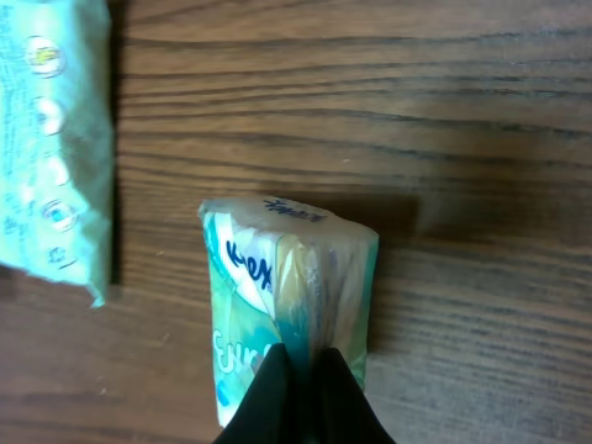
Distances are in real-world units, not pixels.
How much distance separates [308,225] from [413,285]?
0.172ft

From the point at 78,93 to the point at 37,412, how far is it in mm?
185

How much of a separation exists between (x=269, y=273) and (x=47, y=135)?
0.357 ft

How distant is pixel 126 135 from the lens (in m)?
0.16

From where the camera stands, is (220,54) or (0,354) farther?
(0,354)

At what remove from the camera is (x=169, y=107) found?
0.15 meters

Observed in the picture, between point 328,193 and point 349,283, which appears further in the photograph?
point 328,193

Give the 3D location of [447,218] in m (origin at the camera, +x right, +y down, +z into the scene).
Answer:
(0.046, -0.001, 0.119)

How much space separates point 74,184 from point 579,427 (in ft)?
0.61

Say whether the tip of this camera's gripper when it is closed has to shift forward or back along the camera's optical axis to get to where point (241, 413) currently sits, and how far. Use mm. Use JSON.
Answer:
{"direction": "back", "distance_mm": 31}

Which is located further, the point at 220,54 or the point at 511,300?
the point at 220,54

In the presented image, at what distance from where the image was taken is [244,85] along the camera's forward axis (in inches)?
5.42

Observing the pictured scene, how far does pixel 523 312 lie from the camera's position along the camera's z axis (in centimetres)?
11.6

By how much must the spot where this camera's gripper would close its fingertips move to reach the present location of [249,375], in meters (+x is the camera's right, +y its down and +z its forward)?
(-0.017, 0.005, 0.008)

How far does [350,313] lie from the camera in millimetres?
95

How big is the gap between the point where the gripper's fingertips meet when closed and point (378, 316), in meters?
0.05

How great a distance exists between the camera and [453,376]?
0.13 meters

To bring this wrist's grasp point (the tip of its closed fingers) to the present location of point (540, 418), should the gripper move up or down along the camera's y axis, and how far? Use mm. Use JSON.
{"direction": "down", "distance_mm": 27}

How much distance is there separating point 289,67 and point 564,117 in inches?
3.23

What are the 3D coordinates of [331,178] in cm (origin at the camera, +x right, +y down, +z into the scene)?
(1.2, -1.4, 13.2)

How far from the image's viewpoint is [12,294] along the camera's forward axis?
214 millimetres

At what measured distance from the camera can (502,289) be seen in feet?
0.38

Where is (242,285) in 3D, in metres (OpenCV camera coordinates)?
(-0.013, 0.015, 0.097)

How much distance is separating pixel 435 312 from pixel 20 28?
0.538 feet

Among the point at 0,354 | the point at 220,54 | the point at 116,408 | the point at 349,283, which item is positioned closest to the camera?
the point at 349,283

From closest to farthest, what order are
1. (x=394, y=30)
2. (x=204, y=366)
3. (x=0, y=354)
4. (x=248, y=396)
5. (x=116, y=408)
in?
(x=248, y=396), (x=394, y=30), (x=204, y=366), (x=116, y=408), (x=0, y=354)

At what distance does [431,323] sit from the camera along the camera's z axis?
0.13 metres
